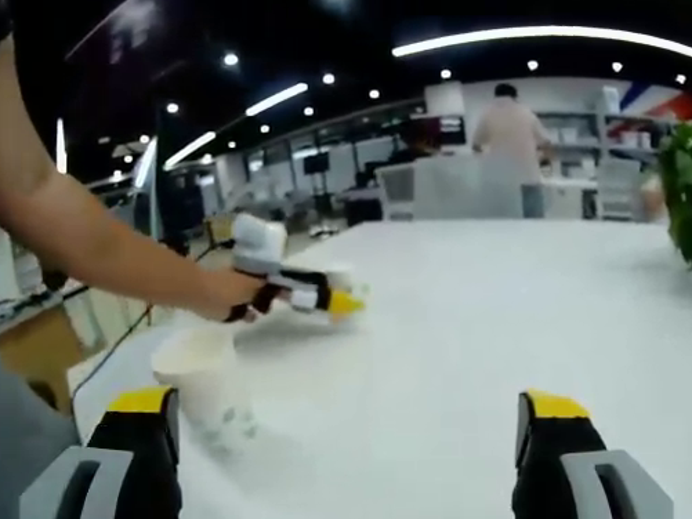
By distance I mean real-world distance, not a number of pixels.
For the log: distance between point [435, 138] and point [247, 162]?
3.98 m
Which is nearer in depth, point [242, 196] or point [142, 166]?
point [142, 166]
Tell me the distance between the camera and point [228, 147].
5.29 m
